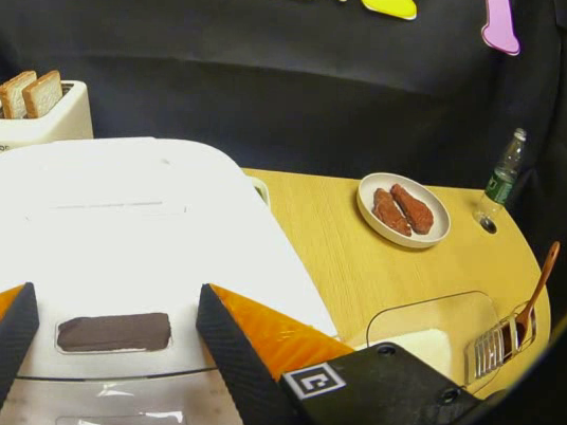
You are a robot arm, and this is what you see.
the point at [194, 35] vs the point at [271, 363] depth delta = 0.404m
the point at [97, 301] z distance from camera = 0.151m
range to the point at [281, 118] = 0.663m
the point at [85, 192] depth from viewpoint = 0.211m
the point at [134, 88] z distance from camera = 0.533m
